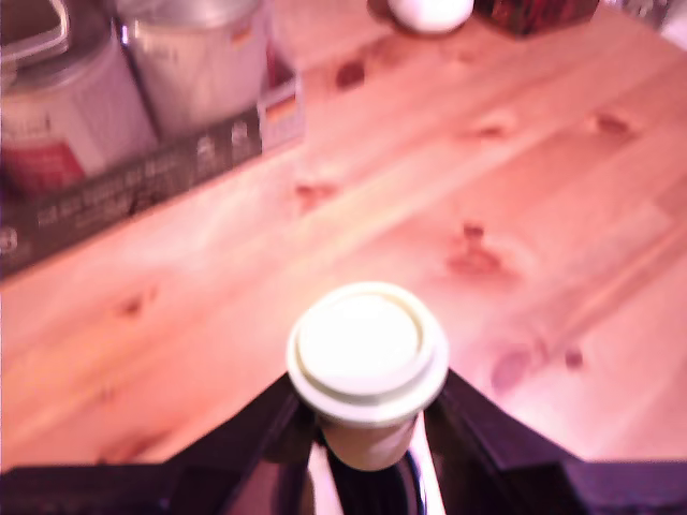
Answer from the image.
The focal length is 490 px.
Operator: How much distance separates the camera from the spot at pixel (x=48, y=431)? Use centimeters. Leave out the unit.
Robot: 26.7
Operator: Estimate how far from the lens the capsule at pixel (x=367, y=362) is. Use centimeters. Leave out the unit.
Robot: 9.3
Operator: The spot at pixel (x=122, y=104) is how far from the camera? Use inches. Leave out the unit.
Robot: 11.6
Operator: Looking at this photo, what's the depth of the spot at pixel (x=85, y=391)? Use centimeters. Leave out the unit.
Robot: 27.9
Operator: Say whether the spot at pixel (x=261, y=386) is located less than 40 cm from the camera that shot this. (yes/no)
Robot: Yes
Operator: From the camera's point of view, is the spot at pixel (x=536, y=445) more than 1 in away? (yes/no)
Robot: Yes
